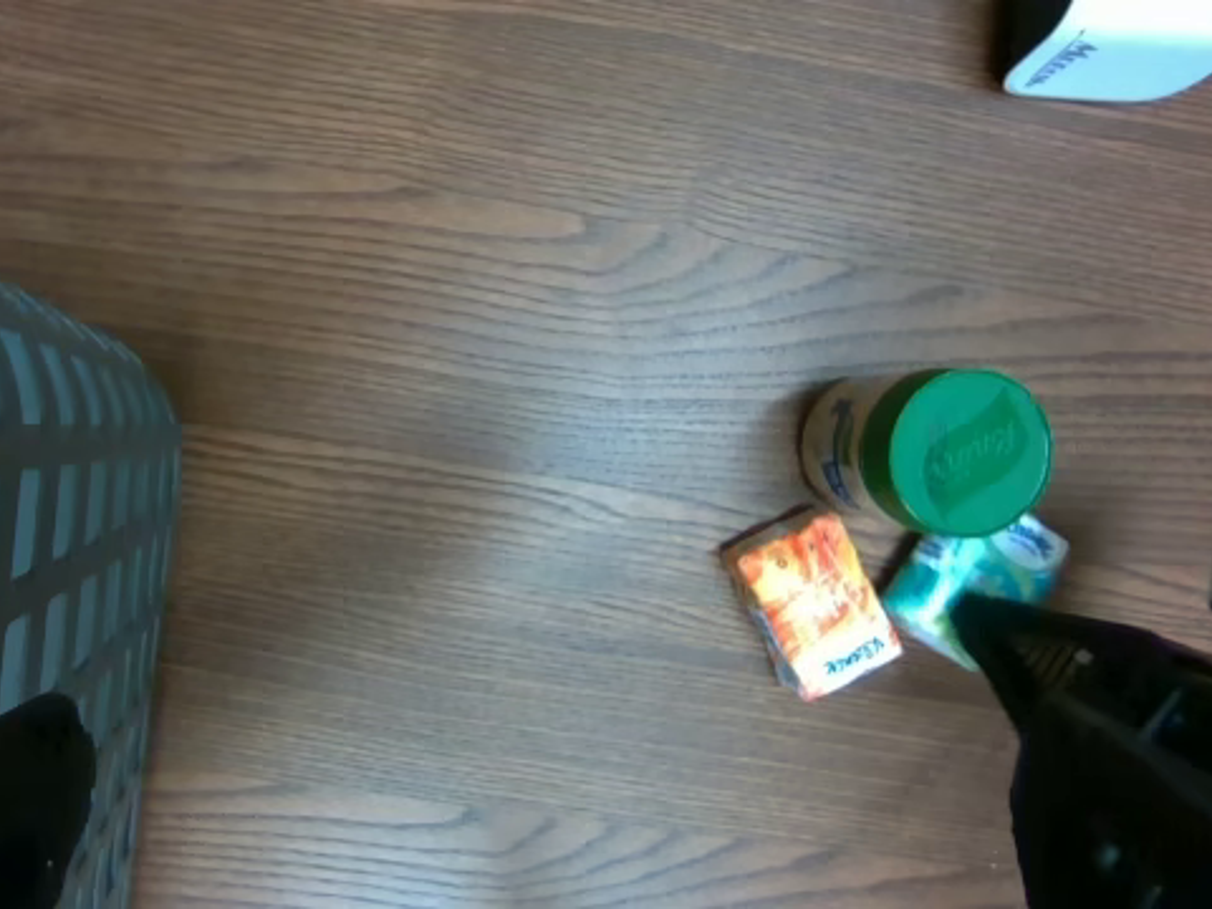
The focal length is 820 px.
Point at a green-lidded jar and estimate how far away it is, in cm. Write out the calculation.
Position in the image: (927, 443)
Opposite edges: (801, 453), (1051, 453)
Apparent size = 1051 − 801 = 250 px
Actual size ≈ 9.8 cm
Distance = focal length × actual size / apparent size = 820 × 9.8 / 250 = 32.1 cm
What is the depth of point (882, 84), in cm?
38.5
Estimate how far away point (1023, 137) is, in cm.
39.0
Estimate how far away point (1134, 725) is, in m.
0.28
